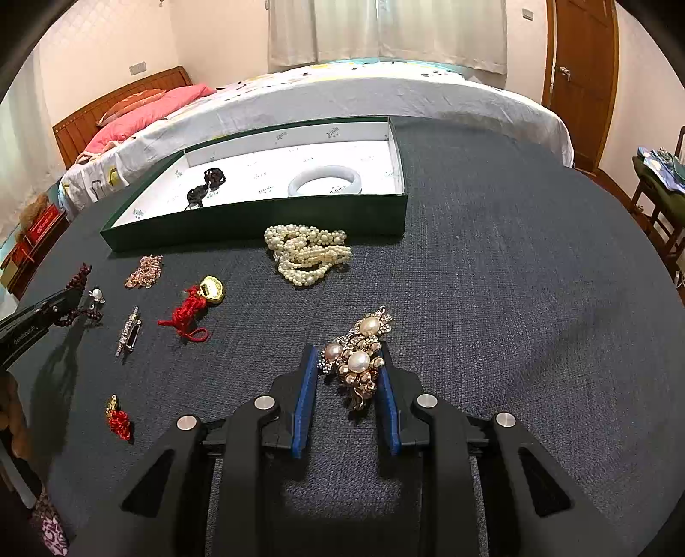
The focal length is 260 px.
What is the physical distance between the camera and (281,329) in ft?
0.467

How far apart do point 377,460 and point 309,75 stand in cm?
112.8

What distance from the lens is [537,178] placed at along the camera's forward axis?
0.821 feet

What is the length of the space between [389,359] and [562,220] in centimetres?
23.9

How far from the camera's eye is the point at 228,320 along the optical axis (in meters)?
0.149

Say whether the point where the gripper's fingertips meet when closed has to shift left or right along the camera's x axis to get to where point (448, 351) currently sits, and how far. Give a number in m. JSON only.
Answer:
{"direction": "right", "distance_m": 0.052}

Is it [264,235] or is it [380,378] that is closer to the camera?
[380,378]

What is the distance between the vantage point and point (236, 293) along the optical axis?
0.162 metres

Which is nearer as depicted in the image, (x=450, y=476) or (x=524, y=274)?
(x=450, y=476)

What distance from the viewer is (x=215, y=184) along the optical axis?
264 mm

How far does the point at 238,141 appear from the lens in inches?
12.41

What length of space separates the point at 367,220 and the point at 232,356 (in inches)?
4.72

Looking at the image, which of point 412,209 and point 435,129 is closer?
point 412,209

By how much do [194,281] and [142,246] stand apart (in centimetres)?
10.7

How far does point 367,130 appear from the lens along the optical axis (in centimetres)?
29.7

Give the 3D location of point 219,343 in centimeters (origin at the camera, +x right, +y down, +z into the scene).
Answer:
(-7.4, 3.3, 13.9)

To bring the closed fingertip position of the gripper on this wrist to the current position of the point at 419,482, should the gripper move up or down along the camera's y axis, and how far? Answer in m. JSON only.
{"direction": "down", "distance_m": 0.046}

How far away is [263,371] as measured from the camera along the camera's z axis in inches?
4.99

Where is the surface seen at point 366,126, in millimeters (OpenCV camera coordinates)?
(27, -208, 293)

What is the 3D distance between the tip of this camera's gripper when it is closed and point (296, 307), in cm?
4.5

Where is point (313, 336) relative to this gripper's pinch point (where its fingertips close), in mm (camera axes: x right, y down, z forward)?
(-18, -10, 9)

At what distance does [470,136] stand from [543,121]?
23.4cm

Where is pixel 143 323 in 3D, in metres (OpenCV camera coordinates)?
(-0.151, 0.027, 0.153)

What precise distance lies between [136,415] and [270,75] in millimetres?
1861

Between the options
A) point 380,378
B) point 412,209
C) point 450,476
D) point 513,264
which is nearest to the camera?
point 450,476

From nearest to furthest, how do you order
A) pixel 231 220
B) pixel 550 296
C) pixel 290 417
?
1. pixel 290 417
2. pixel 550 296
3. pixel 231 220

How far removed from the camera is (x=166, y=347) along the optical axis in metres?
0.139
